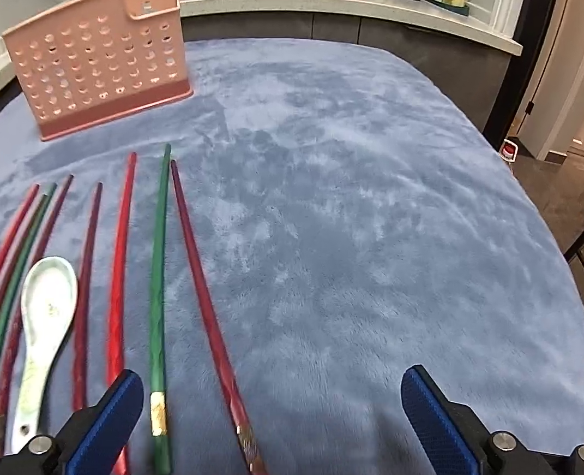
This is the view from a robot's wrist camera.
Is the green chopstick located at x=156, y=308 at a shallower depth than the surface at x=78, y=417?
no
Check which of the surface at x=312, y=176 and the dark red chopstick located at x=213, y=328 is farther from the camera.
the surface at x=312, y=176
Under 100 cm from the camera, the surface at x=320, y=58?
yes
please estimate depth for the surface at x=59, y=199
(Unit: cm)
23.0 cm
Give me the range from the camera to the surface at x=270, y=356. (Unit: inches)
6.2 in
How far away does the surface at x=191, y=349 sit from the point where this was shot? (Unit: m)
0.159 m
